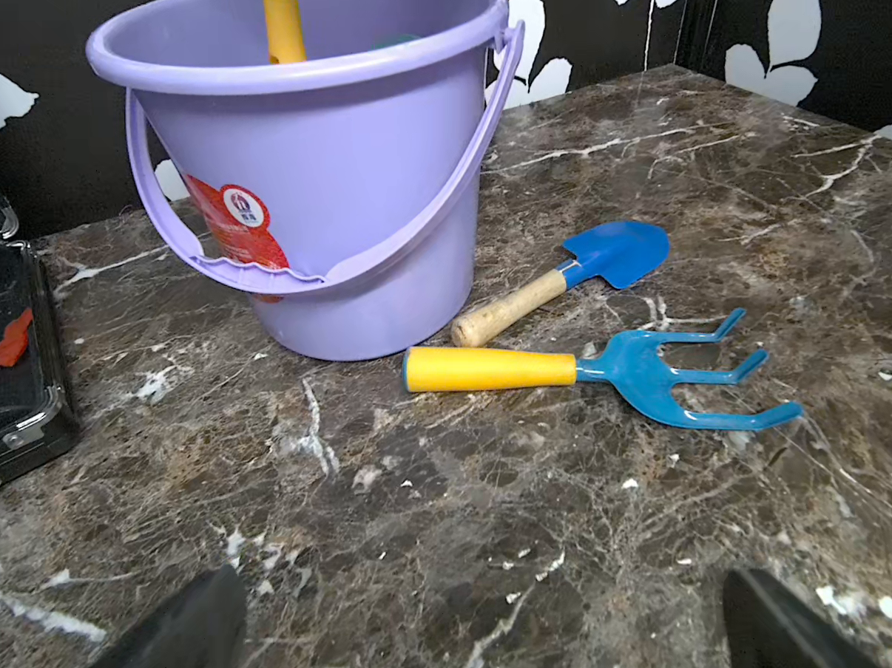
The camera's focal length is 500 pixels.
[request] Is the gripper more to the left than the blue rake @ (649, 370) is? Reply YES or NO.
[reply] YES
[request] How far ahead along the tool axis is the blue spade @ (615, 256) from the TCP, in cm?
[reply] 29.5 cm along the approach axis.
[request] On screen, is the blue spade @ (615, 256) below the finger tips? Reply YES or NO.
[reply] NO.
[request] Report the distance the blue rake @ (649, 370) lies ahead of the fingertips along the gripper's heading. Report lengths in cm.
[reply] About 18.9 cm.
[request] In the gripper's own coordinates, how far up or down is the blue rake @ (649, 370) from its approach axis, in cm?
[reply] The up/down move of the end effector in its own frame that lines it up with the blue rake @ (649, 370) is 7.8 cm down.
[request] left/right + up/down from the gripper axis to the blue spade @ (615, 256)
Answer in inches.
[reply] You'd move 4.1 in to the right and 2.0 in down.
